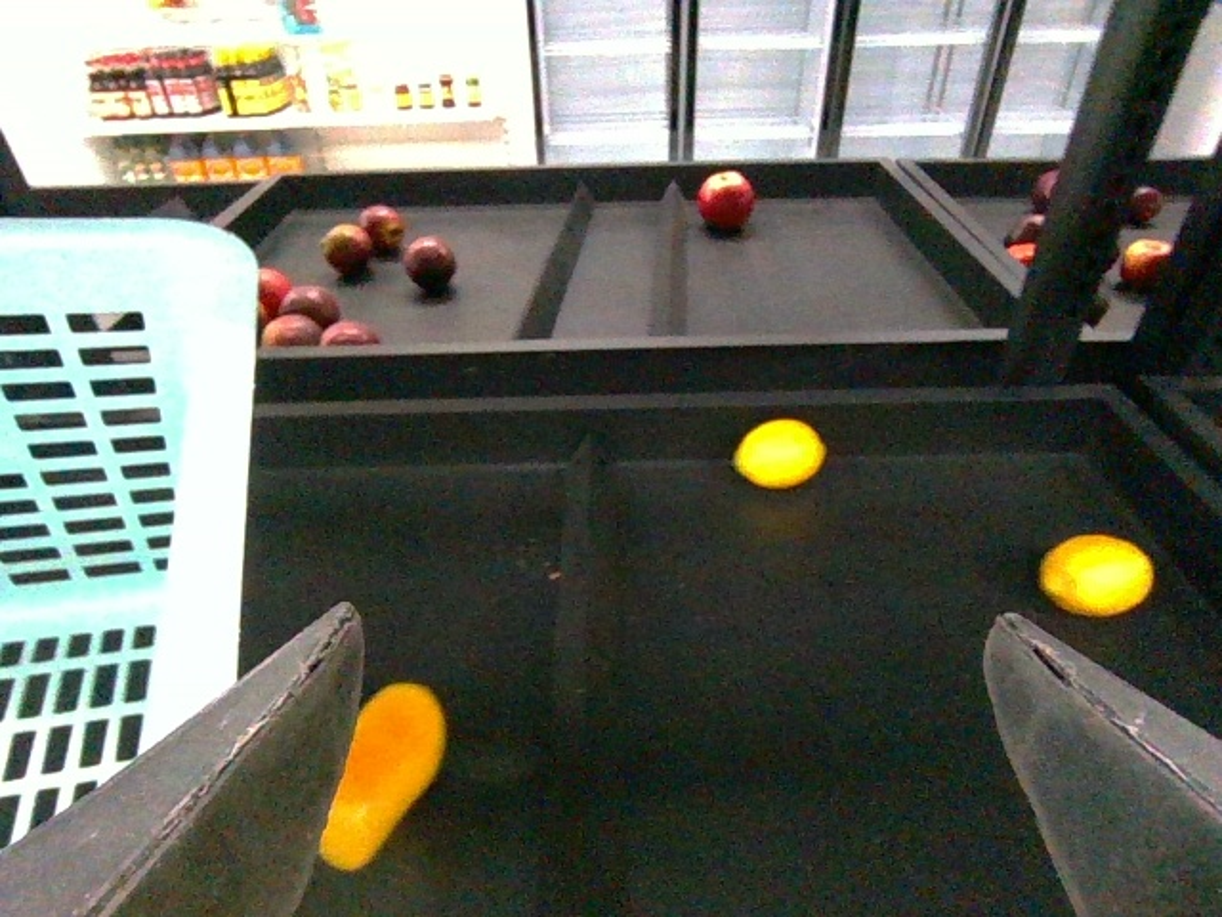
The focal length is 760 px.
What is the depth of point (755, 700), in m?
0.58
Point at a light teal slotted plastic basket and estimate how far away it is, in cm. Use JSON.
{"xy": [115, 480], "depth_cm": 34.5}
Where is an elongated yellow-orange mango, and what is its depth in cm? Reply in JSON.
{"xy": [384, 774], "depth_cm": 44.3}
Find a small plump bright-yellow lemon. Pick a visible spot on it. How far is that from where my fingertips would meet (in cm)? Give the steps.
Where the fingertips would meet: pixel (671, 638), depth ≈ 10.0 cm
Small plump bright-yellow lemon: pixel (781, 453), depth ≈ 75.7 cm
Ahead = object depth − fingertip depth = 75.7 − 10.0 = 65.7 cm
Right of the fingertips ≈ 16.1 cm
Down from the fingertips ≈ -3.6 cm
Distance = √(ahead² + right² + down²) = √(65.7² + 16.1² + (-3.6)²) = 67.7 cm
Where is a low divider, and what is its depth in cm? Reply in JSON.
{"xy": [577, 554], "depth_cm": 68.6}
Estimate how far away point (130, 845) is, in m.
0.06
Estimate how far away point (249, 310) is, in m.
0.27
